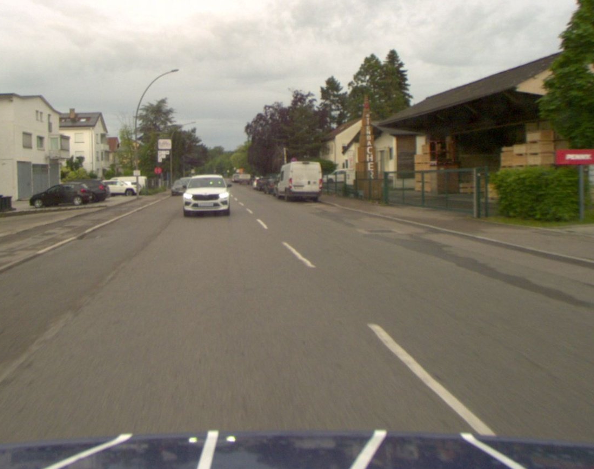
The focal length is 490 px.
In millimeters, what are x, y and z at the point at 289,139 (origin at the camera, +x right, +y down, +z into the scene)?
(-1853, -15265, 78717)

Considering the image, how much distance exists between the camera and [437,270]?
983 cm

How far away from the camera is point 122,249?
1137 cm

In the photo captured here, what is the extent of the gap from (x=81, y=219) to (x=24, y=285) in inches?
474

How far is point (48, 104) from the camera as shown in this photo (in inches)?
1896

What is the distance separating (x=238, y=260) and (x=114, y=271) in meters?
2.50

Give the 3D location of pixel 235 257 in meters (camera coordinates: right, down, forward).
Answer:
(-1.38, 0.47, 10.39)

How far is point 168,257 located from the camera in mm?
10315

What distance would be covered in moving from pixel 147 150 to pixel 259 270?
63.5 m

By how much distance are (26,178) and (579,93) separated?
4258cm

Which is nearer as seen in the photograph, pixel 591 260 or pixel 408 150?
pixel 591 260

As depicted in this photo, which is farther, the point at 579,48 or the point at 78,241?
the point at 579,48

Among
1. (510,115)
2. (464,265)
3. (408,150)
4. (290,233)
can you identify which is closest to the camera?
(464,265)

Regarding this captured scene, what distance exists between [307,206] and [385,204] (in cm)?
457

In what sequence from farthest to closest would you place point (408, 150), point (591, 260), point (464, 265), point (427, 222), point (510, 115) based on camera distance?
1. point (408, 150)
2. point (510, 115)
3. point (427, 222)
4. point (591, 260)
5. point (464, 265)

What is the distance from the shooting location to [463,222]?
1871 cm

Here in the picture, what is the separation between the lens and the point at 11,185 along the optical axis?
4006cm

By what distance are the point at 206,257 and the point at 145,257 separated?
1.30 metres

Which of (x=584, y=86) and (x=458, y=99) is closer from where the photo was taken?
(x=584, y=86)

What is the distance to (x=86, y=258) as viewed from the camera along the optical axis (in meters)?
10.3

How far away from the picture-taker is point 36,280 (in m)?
8.12

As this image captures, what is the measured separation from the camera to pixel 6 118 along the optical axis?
39214 millimetres

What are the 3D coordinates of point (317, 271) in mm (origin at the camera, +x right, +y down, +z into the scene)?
(257, 623, 9085)
